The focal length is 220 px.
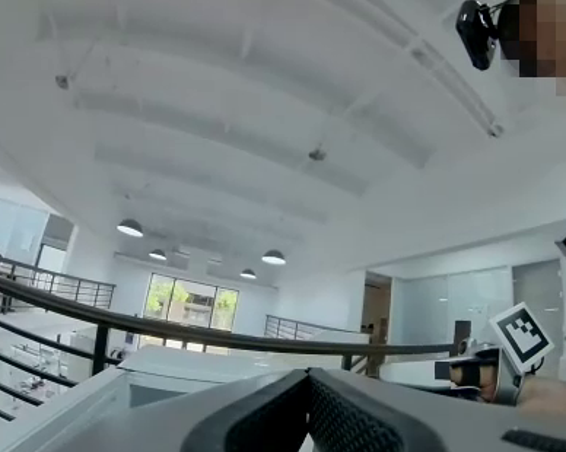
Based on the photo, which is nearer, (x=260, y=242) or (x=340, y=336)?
(x=340, y=336)

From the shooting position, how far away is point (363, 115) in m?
2.862

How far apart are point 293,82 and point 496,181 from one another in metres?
2.878

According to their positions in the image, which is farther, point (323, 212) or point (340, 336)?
point (323, 212)

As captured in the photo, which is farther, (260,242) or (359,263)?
(260,242)

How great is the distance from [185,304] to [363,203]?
601.2 centimetres

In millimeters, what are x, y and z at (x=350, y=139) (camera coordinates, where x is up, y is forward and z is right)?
(1413, 3380, 1050)

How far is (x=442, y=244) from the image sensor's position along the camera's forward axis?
2.633 metres

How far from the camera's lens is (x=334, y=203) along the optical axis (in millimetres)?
5168

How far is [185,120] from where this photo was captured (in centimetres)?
360.8

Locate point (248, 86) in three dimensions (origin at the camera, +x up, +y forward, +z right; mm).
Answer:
(1821, 2727, -471)

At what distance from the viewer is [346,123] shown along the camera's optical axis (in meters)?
2.838

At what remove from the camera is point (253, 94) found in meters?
2.986

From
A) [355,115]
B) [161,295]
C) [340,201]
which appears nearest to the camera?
[355,115]

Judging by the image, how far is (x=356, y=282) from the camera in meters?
4.741

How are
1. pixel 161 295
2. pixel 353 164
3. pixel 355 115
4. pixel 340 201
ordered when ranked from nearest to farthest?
pixel 355 115 < pixel 353 164 < pixel 340 201 < pixel 161 295

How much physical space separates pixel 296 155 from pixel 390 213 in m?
2.004

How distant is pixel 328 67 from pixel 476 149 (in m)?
2.308

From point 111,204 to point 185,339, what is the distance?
6583 mm

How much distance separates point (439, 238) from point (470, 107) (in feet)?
5.847

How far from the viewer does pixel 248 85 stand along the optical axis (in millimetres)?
2677

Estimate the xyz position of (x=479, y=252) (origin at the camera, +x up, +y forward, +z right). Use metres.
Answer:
(-0.415, 3.381, 3.863)

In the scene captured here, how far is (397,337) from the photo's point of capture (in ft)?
15.299
